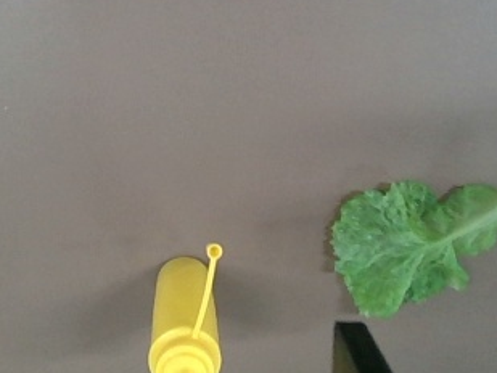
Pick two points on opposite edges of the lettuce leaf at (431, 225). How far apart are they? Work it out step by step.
Physical size ≈ 9.7 cm
Opposite edges: (417, 182), (452, 286)
Size in pixels = √((452 − 417)² + (286 − 182)²) = 110 px
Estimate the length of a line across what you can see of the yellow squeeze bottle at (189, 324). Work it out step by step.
Physical size ≈ 4.4 cm
Opposite edges: (154, 324), (216, 325)
Size in pixels = √((216 − 154)² + (325 − 324)²) = 62 px
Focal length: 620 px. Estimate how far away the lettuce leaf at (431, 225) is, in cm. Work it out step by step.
Depth = focal length × physical size / size in pixels = 620 × 9.7 / 110 = 54.7 cm
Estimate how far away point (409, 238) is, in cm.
52.7
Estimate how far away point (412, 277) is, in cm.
53.4
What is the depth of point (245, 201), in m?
0.540
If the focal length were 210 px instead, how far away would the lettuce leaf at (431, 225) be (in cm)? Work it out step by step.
Depth = focal length × physical size / size in pixels = 210 × 9.7 / 110 = 18.5 cm
